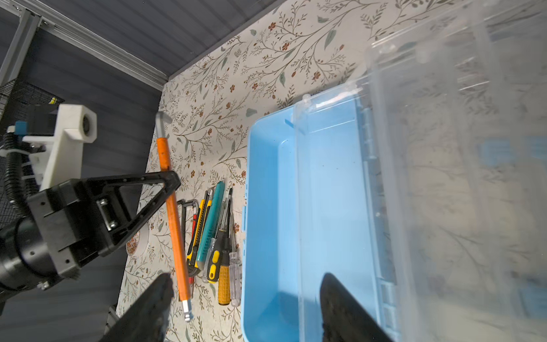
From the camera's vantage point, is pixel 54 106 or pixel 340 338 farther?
pixel 54 106

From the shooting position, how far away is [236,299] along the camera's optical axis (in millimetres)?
354

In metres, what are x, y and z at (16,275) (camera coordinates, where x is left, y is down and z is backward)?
(0.209, 0.080, -0.158)

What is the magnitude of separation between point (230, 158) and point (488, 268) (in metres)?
0.376

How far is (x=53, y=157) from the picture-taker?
0.173 meters

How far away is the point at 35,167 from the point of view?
0.587ft

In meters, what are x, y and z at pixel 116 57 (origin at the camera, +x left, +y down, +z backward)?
(0.520, -0.351, -0.657)

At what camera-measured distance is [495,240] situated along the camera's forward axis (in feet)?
0.720

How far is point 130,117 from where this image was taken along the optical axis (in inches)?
27.87

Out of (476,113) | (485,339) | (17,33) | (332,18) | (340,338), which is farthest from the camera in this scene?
(17,33)

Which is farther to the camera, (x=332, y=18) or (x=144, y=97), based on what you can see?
(x=144, y=97)

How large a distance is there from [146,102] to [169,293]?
33.30 inches

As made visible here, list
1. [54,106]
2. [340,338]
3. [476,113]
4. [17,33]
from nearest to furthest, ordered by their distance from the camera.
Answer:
[340,338] → [54,106] → [476,113] → [17,33]

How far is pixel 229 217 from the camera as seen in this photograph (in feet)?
1.346

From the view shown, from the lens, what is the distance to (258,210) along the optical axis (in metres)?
0.307

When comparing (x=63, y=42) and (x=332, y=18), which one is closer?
(x=332, y=18)

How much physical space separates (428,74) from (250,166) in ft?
0.767

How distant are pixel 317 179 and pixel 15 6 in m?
0.838

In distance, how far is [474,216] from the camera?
230mm

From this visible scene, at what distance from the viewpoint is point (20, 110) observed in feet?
1.550

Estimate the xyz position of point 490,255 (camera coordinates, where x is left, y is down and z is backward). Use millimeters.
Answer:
(-184, 67, -219)

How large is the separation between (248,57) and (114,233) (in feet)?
1.405

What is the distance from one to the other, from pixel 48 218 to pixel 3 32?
696 mm
